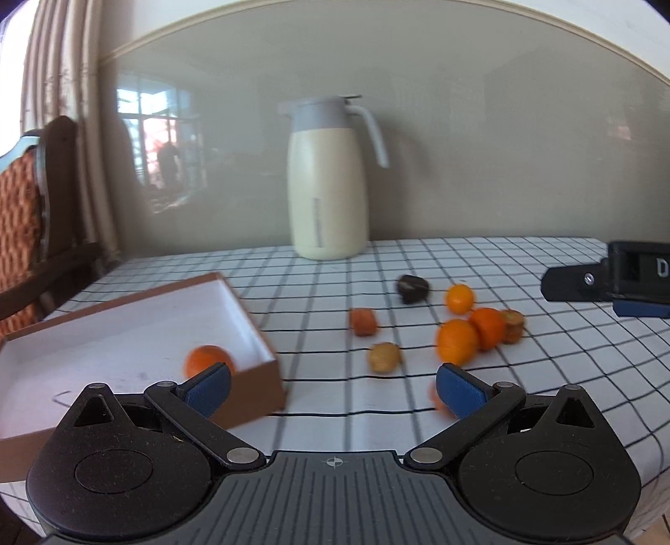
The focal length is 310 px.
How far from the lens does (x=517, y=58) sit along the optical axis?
45.7 cm

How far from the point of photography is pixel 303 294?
405mm

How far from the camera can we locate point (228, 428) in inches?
7.86

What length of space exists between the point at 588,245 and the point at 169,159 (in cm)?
95.3

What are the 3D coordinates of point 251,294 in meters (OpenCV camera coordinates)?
(-0.112, 0.008, 0.415)

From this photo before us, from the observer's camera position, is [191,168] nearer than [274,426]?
No

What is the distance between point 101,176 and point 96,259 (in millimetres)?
205

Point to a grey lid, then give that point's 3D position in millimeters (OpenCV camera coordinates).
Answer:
(319,116), at (-23, -269, 435)

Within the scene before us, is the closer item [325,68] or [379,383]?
[379,383]

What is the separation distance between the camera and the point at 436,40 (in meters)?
0.466

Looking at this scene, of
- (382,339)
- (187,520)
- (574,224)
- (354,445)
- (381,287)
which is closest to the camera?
(187,520)

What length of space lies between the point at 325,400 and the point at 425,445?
0.173m

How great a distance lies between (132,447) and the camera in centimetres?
5.4

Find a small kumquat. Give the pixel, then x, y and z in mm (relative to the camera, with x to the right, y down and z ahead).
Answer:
(459, 298), at (134, 10, 315)

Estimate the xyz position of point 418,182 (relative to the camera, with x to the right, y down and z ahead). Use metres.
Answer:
(0.170, -0.215, 0.591)

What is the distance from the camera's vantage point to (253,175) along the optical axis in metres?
0.602

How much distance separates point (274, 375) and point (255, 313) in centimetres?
17.2

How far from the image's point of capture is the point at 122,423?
0.062 meters

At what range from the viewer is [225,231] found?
64.9 cm
